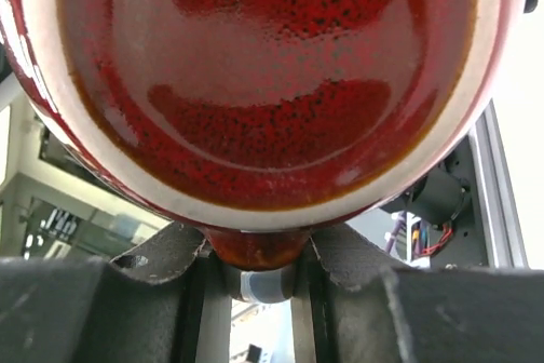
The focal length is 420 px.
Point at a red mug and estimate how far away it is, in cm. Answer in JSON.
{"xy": [260, 40], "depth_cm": 7.4}
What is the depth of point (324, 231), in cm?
9.0
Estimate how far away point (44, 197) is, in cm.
398.5
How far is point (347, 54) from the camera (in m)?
0.076
